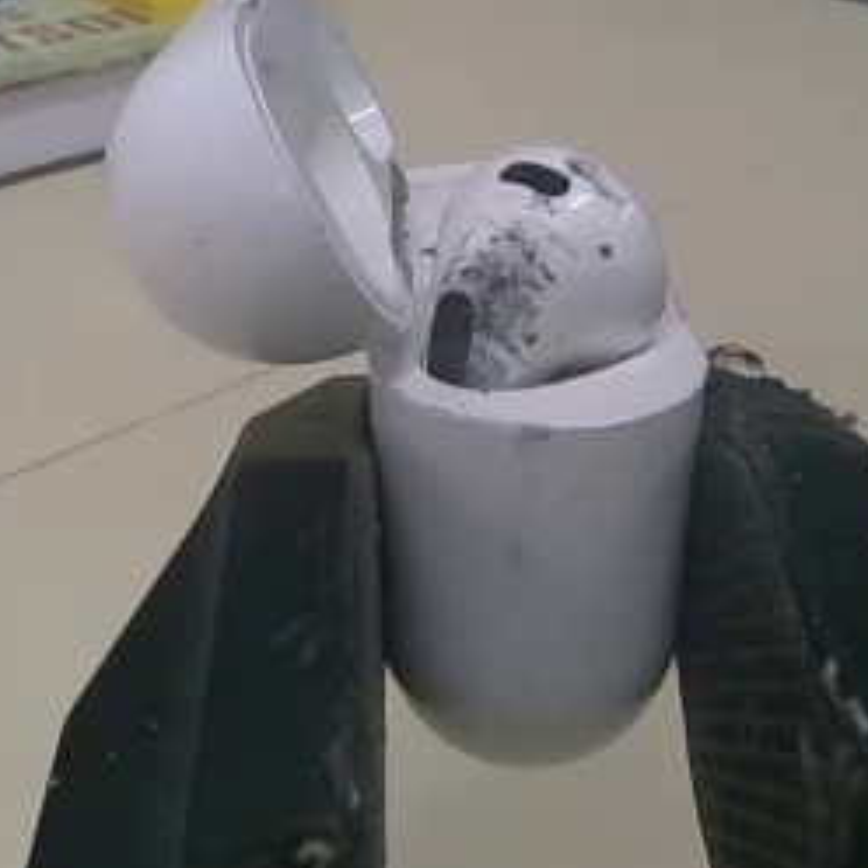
- sensor-to-earbud near column 544, row 253 distance: 8 cm
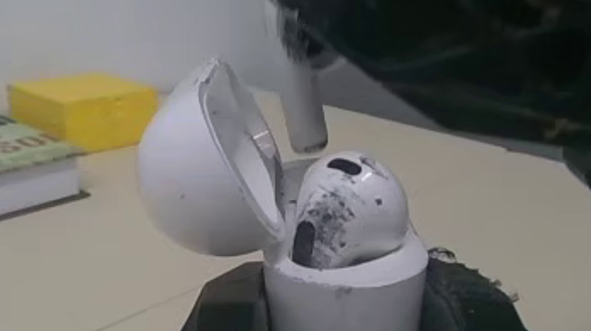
- sensor-to-earbud near column 348, row 202 distance: 7 cm
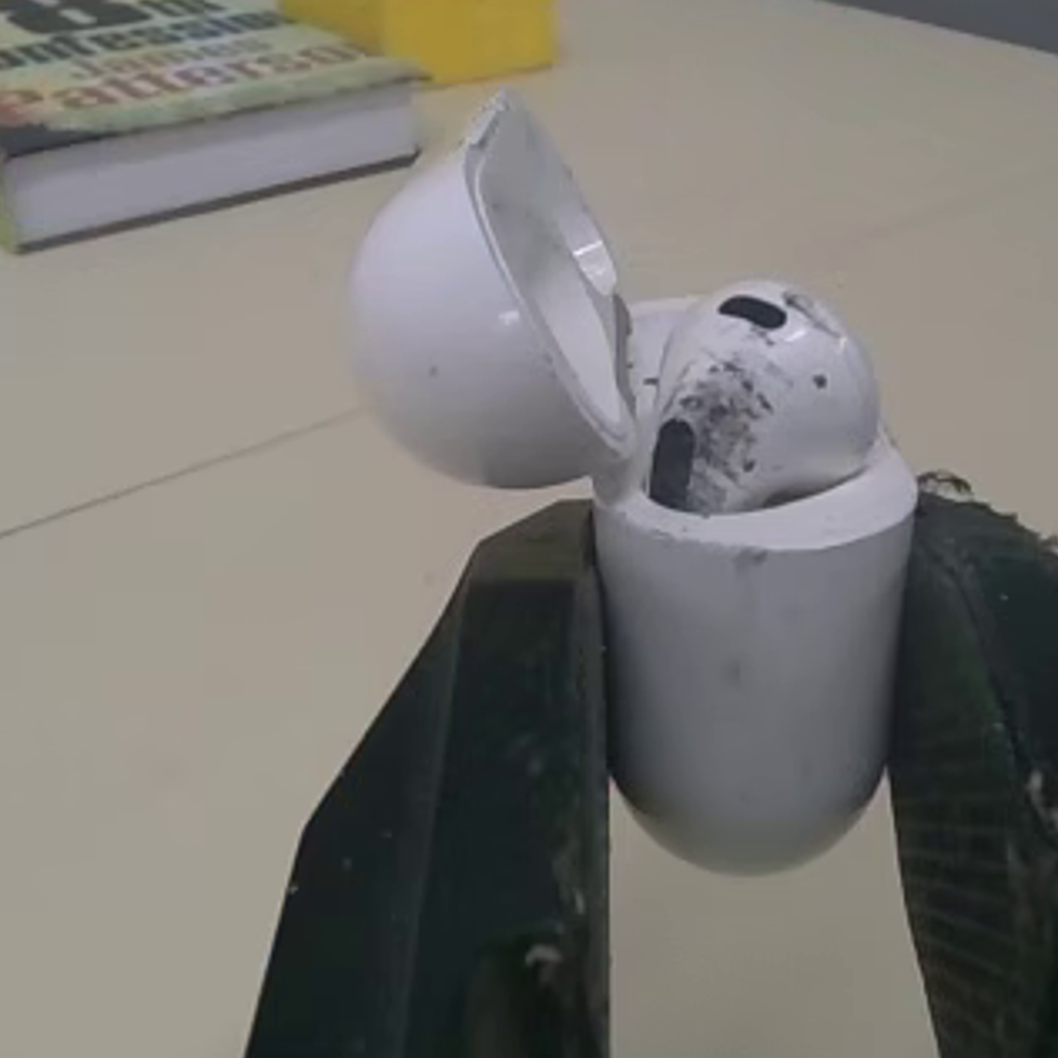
- sensor-to-earbud distance: 8 cm
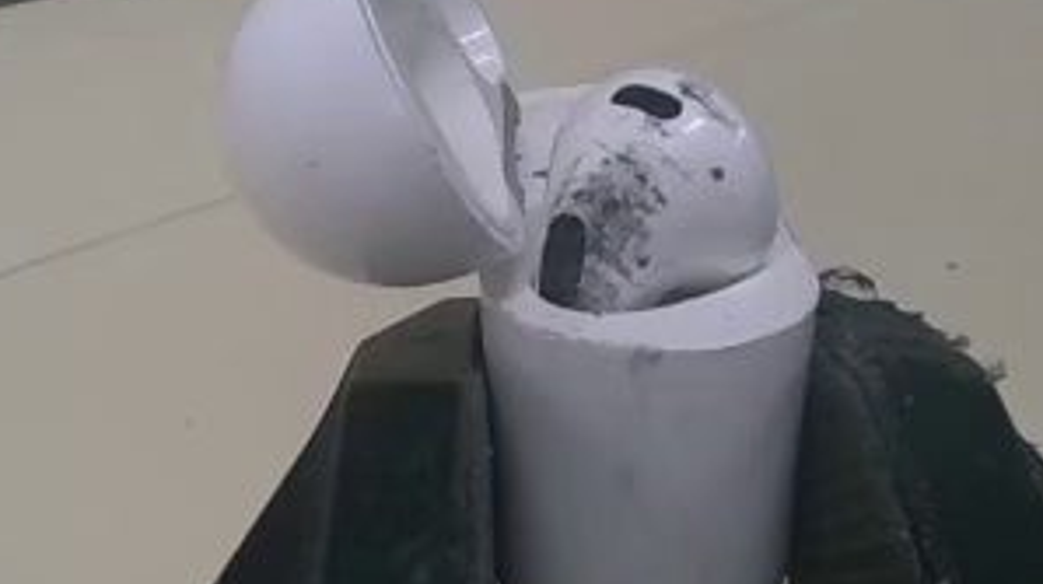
- sensor-to-earbud distance: 8 cm
